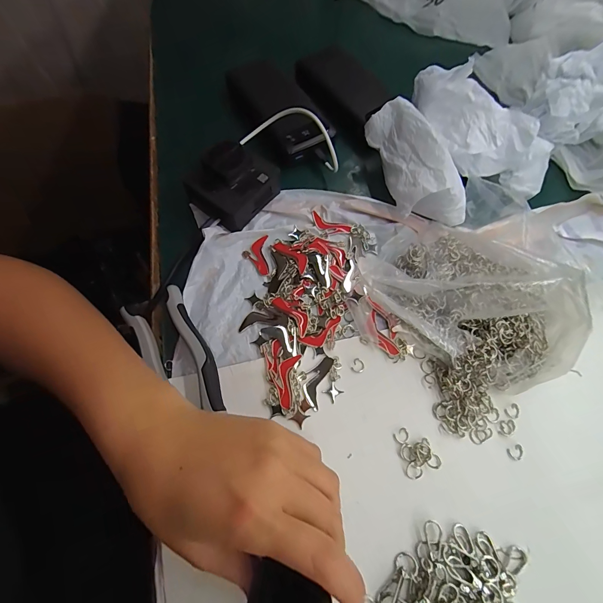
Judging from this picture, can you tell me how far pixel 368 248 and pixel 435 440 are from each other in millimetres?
192

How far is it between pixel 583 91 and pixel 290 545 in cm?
47.2

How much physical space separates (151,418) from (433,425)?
22.5 cm

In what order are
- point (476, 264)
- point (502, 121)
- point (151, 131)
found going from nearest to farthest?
point (476, 264)
point (502, 121)
point (151, 131)

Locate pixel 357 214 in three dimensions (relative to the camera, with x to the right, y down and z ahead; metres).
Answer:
(0.062, -0.095, 0.360)

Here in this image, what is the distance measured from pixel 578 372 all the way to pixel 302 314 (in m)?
0.265

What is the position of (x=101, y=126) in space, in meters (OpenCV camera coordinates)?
(-0.444, -0.389, 0.729)

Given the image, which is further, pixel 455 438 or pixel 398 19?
pixel 398 19

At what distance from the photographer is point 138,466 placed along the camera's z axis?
17.2 cm

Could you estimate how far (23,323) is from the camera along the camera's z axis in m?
0.235

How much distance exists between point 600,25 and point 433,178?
0.408 m

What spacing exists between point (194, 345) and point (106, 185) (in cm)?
76.5

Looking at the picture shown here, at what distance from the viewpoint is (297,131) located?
373 mm

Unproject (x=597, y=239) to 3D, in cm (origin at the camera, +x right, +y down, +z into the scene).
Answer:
(32.9, -6.9, 36.5)

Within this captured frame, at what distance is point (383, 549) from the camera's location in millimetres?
248

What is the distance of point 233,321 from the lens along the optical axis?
311 millimetres

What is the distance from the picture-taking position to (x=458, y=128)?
0.351 metres

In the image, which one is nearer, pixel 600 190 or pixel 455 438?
pixel 455 438

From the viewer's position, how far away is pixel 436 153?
0.318m

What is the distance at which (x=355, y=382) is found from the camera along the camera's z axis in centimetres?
29.5

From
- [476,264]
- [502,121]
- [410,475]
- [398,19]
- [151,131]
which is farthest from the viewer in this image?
[398,19]

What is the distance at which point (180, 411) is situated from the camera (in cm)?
19.9

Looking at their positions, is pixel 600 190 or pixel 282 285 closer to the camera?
pixel 282 285
